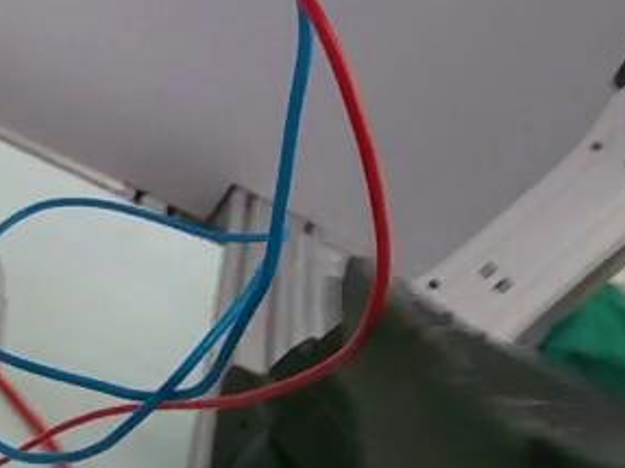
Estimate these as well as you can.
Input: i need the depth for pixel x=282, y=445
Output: 438 millimetres.
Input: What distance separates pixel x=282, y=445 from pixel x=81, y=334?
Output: 175 millimetres.
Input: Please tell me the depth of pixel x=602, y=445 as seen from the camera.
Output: 75 millimetres.
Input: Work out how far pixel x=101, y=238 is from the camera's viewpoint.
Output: 617 millimetres.
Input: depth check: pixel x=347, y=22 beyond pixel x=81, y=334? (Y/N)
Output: Y.
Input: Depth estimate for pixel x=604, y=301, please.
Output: 806 millimetres.
